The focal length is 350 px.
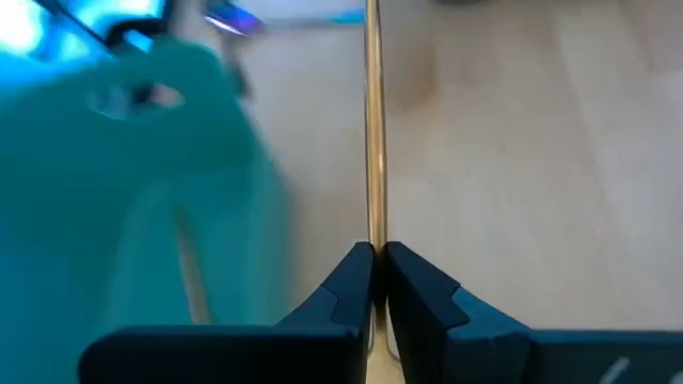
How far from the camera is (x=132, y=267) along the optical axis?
28.3 centimetres

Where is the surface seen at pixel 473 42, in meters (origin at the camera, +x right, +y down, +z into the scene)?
(0.107, -0.128, 0.286)

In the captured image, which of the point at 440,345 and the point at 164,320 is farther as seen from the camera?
the point at 164,320

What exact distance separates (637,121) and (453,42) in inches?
5.73

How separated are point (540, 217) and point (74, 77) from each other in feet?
1.001

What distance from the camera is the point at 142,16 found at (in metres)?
0.380

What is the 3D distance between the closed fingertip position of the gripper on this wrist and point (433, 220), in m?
0.138

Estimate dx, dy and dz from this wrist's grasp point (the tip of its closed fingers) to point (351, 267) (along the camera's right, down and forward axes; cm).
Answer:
(-0.8, -0.1, -2.4)

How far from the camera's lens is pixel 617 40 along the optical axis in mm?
253

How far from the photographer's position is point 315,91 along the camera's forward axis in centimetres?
31.0

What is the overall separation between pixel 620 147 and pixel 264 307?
0.816 ft

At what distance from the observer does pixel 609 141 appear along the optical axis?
0.227 meters

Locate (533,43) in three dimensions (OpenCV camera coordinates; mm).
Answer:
(149, -121, 270)

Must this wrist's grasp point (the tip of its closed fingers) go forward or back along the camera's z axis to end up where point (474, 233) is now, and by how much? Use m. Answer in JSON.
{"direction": "forward", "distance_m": 0.118}

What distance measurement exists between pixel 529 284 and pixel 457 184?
3.09 inches

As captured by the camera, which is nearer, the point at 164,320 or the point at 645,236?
the point at 645,236

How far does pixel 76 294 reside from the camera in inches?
9.85

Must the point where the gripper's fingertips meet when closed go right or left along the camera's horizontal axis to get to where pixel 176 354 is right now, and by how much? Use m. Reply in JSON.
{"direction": "left", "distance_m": 0.028}

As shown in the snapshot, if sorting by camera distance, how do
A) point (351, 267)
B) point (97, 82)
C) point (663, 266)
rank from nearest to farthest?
point (351, 267)
point (663, 266)
point (97, 82)

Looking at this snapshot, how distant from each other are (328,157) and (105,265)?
19.7 cm

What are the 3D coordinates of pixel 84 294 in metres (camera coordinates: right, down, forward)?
(-0.194, 0.074, 0.256)

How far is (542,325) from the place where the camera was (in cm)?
19.7

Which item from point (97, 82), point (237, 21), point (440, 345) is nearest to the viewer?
point (440, 345)

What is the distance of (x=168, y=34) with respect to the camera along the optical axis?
39.0 centimetres

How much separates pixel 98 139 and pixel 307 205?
160mm

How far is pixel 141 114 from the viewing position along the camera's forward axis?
0.785 feet

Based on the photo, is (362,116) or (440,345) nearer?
(440,345)
